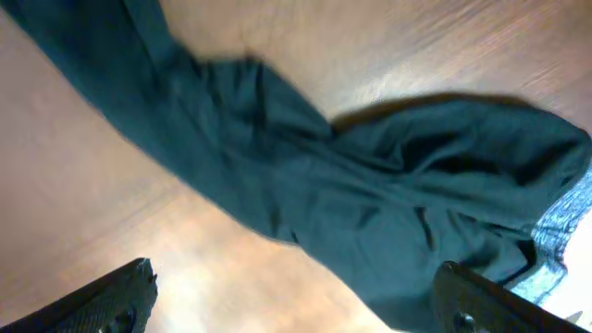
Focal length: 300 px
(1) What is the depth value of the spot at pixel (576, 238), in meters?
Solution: 0.325 m
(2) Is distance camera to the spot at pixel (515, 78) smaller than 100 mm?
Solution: Nope
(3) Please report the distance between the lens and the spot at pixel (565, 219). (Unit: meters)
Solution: 0.312 m
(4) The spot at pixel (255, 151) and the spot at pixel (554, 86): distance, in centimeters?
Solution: 28.7 cm
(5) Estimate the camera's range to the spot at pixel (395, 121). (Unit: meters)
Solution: 0.278 m
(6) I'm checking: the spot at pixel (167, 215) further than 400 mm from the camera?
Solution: Nope
